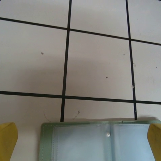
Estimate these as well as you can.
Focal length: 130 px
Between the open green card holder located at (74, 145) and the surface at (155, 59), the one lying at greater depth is the surface at (155, 59).
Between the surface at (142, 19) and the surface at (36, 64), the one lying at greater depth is the surface at (142, 19).
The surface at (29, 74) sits 166 mm from the camera.
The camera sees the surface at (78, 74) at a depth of 179 mm.
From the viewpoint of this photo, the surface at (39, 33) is 183 mm away.
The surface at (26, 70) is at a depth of 166 mm.
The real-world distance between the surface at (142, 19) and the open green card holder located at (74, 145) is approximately 231 mm.
